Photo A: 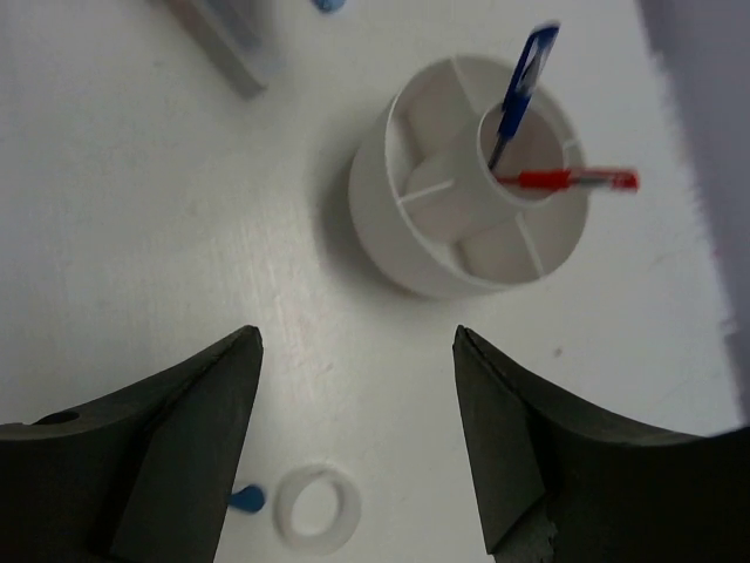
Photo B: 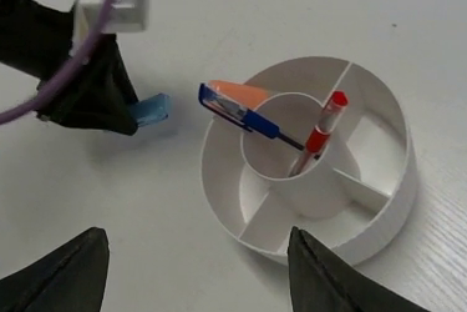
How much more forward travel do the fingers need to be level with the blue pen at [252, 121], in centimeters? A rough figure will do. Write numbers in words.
sixteen centimetres

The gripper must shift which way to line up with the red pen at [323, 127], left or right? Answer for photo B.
right

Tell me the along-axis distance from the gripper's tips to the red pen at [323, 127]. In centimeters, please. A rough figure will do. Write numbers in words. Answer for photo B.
thirteen centimetres

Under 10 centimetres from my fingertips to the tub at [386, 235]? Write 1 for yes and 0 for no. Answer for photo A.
0

